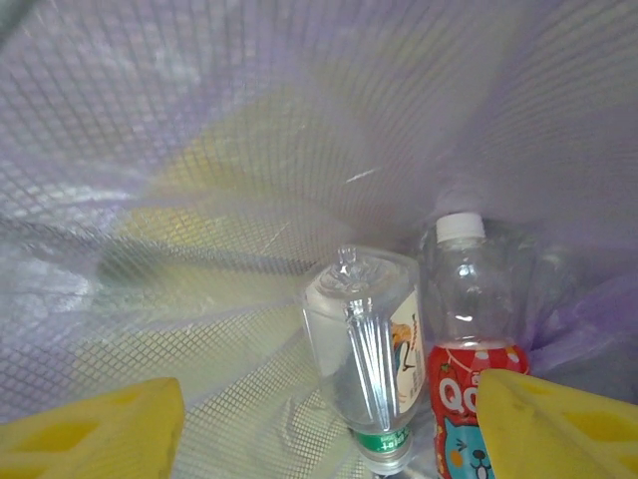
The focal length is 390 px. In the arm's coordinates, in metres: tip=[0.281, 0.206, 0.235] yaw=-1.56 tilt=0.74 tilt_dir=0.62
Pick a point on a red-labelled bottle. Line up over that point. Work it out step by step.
Red-labelled bottle: pixel (475, 324)
Spot straight below the gripper: (455, 332)
Gap right in the picture ≈ 0.012 m
Gap up in the picture ≈ 0.004 m
Picture right, in the arm's axes = (cos(yaw), sin(yaw)) = (cos(-1.56), sin(-1.56)) = (0.011, -1.000)
Picture up, in the arm's axes = (-sin(yaw), cos(yaw)) = (1.000, 0.011)
Move = gap right × picture right + gap up × picture up = 0.012 × (0.011, -1.000) + 0.004 × (1.000, 0.011) = (0.004, -0.012) m
Target = tip + move = (0.281, 0.206) + (0.004, -0.012) = (0.285, 0.194) m
Length of the move = √(0.004² + (-0.012)²) = 0.013 m
Lined up to begin with (within 0.02 m)? 0.013 < 0.02, so yes
